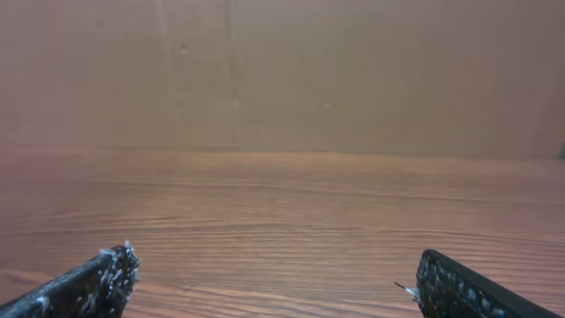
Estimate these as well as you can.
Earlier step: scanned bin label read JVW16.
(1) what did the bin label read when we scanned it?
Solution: JVW16
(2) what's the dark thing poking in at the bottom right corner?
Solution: a gripper finger
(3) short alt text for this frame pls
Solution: Gripper over an empty wooden tabletop
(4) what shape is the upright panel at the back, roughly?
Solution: flat and rectangular
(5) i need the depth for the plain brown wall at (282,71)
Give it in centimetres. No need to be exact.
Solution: Roughly 58 cm.
